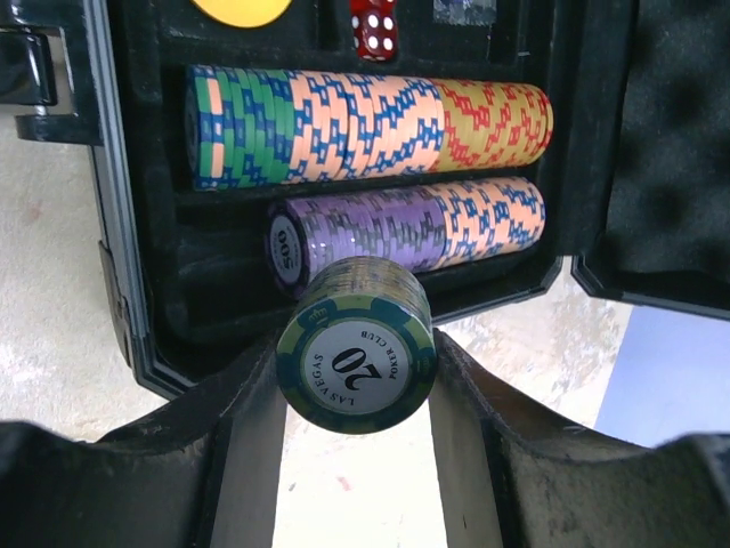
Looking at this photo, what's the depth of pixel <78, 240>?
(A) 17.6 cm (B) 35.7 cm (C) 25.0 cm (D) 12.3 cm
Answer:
(A) 17.6 cm
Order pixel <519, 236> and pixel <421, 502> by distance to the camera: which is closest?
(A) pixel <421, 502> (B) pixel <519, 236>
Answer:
(B) pixel <519, 236>
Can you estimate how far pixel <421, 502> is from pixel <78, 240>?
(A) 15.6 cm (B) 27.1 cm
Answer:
(B) 27.1 cm
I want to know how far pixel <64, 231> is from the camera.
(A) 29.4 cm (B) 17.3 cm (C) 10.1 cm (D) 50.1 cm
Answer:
(B) 17.3 cm
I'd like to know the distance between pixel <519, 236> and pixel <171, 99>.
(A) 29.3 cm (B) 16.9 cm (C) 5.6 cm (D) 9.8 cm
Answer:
(B) 16.9 cm
